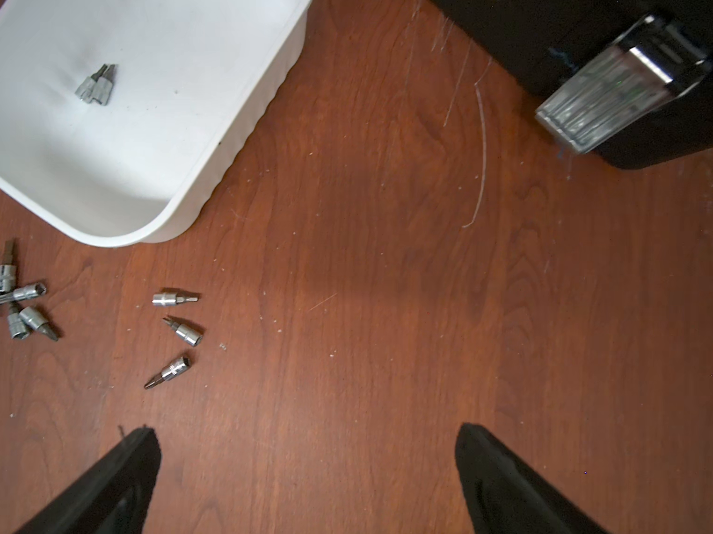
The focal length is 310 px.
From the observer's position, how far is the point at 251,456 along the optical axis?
0.759ft

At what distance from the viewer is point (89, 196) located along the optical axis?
22.2 centimetres

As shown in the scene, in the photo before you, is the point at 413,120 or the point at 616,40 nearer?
the point at 616,40

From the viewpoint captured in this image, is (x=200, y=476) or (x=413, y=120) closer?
(x=200, y=476)

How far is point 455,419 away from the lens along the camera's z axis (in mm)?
256

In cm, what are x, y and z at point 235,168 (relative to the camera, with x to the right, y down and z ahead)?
(-9.9, -7.4, 24.5)

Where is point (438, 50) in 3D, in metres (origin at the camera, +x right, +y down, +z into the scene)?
(0.066, -0.170, 0.278)

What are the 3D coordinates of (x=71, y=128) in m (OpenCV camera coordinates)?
(-0.231, -0.105, 0.225)

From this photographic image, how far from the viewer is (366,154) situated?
0.26 metres

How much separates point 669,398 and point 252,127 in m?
0.38

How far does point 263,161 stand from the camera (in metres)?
0.25

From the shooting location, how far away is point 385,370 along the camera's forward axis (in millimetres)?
251

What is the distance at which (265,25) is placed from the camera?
0.26 metres

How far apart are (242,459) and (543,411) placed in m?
0.24

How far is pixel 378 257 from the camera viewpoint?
25.8cm

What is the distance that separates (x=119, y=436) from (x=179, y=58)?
0.942 ft

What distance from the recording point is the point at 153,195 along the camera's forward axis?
23.3 cm

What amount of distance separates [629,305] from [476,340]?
0.13 m

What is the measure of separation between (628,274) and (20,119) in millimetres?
485

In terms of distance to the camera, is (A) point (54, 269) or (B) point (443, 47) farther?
(B) point (443, 47)

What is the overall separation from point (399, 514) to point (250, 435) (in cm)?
12.6

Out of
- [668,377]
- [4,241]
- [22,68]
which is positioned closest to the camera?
[22,68]

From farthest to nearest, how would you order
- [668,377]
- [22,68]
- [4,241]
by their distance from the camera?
[668,377]
[4,241]
[22,68]
